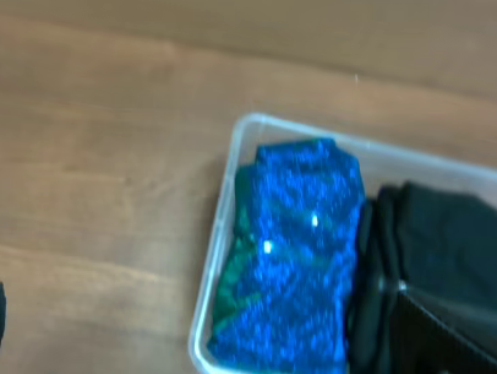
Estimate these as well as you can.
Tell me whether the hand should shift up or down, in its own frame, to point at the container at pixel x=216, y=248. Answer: Move down.
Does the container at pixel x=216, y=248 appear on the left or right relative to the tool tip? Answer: Going by the photo, right.
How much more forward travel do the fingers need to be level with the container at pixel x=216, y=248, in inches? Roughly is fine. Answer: 10 in in the pointing direction.
